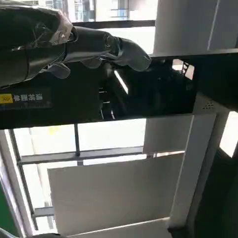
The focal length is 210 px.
How much further from the camera does point (49, 153) appear to be than the black post at pixel (87, 98)? Answer in m. Format: JSON
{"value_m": 2.66}
In three-dimensional space, how far apart are point (203, 102) and the black post at pixel (87, 98)? Answer in m. Format: JSON
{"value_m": 0.29}
Find the depth of point (188, 151). Answer in m. Format: JSON
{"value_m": 3.02}
How far back from the lens is point (18, 113)? Answer in m. Format: JSON
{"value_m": 0.45}
